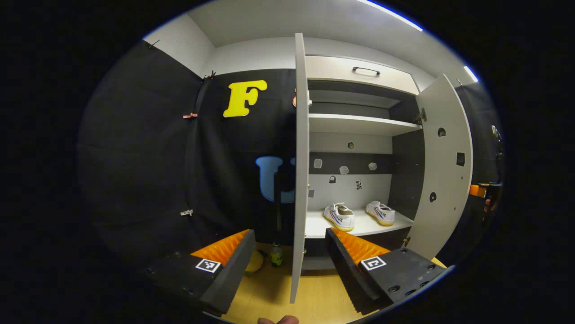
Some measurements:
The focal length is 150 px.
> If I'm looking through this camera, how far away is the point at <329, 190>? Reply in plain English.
The range from the camera to the point at <329, 190> is 67.8 centimetres.
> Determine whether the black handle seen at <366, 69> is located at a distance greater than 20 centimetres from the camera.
Yes.
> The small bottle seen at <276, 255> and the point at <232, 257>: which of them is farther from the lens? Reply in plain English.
Of the two, the small bottle seen at <276, 255> and the point at <232, 257>, the farther is the small bottle seen at <276, 255>.
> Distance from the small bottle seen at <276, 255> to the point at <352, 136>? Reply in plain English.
Measured in 3D, the distance from the point at <352, 136> to the small bottle seen at <276, 255> is 77.9 centimetres.
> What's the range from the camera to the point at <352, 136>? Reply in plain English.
The depth of the point at <352, 136> is 65.4 centimetres.
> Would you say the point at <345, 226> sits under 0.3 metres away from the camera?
No.
